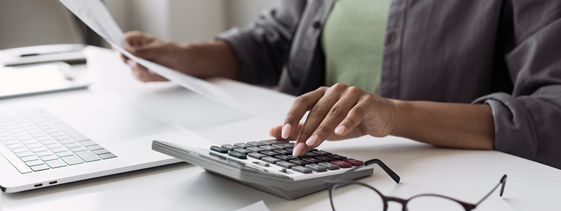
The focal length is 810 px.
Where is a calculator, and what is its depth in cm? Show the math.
Location: (269, 166)
Edge pixels: (152, 147), (370, 174)
Size in the image = √((370 - 152)² + (174 - 147)²) = 220 px
Physical size ≈ 17.5 cm
Depth = focal length × physical size / size in the image = 810 × 17.5 / 220 = 64.4 cm
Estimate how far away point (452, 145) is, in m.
0.764
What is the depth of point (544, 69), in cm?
82.3
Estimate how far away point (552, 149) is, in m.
0.772
